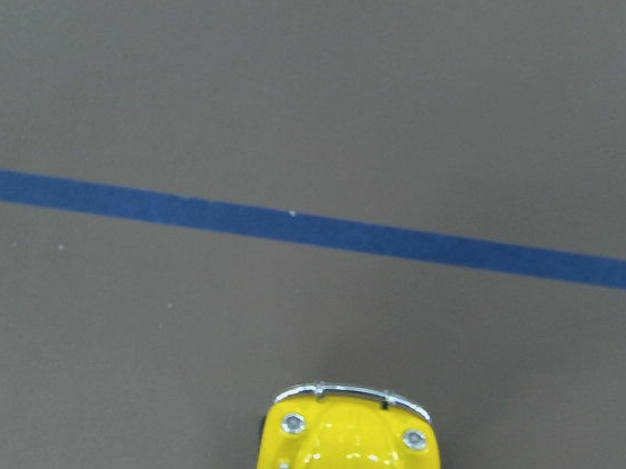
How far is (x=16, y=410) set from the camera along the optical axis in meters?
0.172

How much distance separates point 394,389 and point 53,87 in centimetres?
15.8

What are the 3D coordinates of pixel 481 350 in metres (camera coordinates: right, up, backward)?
(0.059, -0.041, -0.186)

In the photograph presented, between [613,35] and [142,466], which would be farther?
[613,35]

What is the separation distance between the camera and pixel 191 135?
0.603 feet

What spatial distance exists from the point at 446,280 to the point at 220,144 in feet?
0.306

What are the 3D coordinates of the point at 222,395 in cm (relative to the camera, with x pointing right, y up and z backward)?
(-3.1, -5.5, -17.8)

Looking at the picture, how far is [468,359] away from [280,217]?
0.083m

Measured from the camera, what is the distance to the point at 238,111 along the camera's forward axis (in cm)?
18.6

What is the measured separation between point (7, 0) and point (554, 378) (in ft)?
0.768

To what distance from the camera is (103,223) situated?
0.581 ft

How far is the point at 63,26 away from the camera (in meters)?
0.181

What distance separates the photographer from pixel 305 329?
181 mm

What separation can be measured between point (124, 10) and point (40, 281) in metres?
0.099

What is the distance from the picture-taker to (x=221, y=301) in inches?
7.05

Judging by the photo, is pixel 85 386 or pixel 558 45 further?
pixel 558 45

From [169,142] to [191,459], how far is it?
108 mm

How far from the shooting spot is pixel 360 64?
19.1 cm

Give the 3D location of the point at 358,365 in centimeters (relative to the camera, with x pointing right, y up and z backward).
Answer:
(1.6, -4.5, -18.2)

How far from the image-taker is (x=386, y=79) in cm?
19.2
